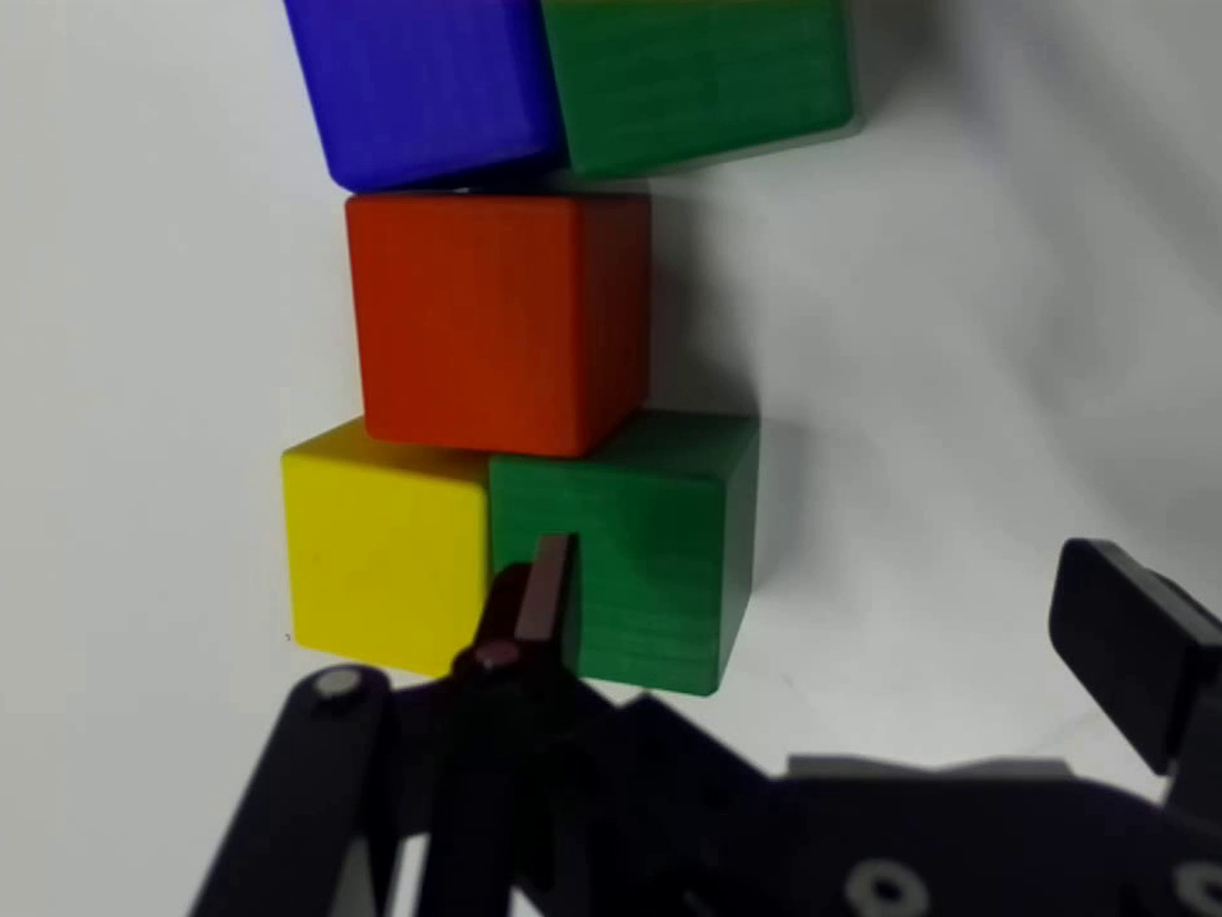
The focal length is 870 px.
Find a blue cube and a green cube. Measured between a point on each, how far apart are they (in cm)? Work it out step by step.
Blue cube: pixel (428, 68), depth ≈ 15.9 cm
Green cube: pixel (693, 78), depth ≈ 14.8 cm
Difference across the image ≈ 4.8 cm
Depth difference = 15.9 - 14.8 = 1.1 cm
Total distance = sqrt(difference across the image^2 + depth difference^2) = sqrt(4.8^2 + 1.1^2) = 4.9 cm
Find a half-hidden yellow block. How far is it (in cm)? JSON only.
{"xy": [382, 498], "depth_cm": 19.0}
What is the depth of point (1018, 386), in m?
0.197
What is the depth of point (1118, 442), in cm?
19.5
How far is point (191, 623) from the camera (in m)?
0.288
